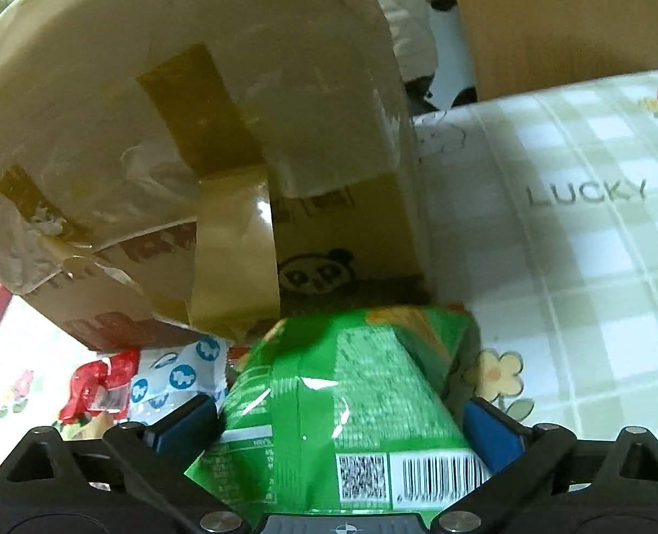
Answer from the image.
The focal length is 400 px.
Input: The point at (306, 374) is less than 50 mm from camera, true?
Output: No
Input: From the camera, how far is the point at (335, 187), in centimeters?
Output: 16 cm
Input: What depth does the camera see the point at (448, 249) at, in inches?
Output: 10 in
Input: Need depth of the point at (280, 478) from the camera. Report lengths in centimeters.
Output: 11 cm
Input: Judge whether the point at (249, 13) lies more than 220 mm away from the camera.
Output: No
